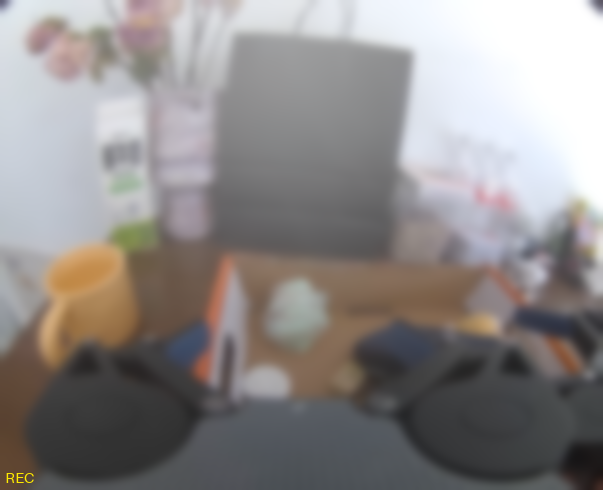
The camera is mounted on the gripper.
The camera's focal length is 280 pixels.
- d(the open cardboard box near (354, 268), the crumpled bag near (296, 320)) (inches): 3.4
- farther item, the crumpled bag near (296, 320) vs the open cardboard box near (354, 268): open cardboard box
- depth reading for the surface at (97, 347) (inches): 2.9
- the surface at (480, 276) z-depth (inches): 12.5
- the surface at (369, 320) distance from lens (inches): 12.3
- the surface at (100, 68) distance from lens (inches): 9.8
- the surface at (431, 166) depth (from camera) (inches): 18.0
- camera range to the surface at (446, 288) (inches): 12.6
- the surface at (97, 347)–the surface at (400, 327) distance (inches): 4.9
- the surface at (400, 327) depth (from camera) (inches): 4.8
